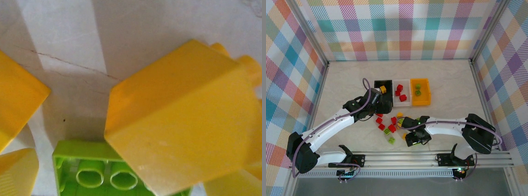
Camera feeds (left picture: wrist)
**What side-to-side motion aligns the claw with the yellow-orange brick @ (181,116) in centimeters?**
My estimate is 1.6 cm to the right.

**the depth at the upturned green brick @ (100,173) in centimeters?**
Roughly 8.3 cm from the viewpoint.

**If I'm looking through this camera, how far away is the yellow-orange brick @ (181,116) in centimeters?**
That's 4.7 cm.

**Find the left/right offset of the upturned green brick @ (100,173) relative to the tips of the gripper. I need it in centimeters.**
That's 0.8 cm to the left.

